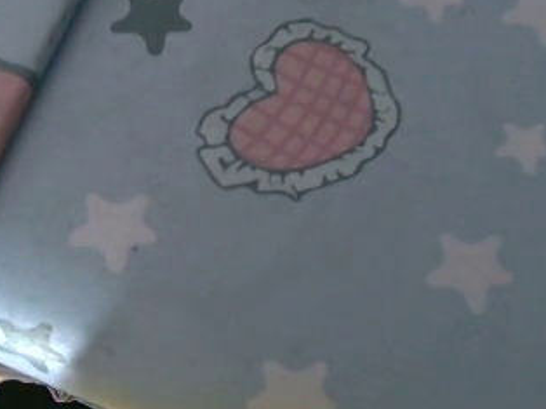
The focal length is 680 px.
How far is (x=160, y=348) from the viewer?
0.067 meters

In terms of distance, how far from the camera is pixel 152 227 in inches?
2.70

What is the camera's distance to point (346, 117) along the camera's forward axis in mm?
73

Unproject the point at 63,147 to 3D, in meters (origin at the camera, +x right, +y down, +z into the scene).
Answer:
(-0.022, -0.006, 0.070)

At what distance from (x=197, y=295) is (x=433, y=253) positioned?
24 millimetres

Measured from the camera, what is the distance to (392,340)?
6.8 centimetres

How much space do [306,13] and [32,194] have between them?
0.036 m

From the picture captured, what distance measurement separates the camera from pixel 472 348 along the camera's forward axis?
0.225ft

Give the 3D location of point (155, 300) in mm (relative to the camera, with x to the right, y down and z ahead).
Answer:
(-12, 10, 68)

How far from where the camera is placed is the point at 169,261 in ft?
0.224

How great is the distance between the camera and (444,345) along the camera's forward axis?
0.068 meters

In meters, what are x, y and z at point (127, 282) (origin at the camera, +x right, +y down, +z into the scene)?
(-0.015, 0.008, 0.068)

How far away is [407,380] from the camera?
0.221 ft

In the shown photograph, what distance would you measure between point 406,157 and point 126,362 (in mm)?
36

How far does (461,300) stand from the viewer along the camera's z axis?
6.9 centimetres
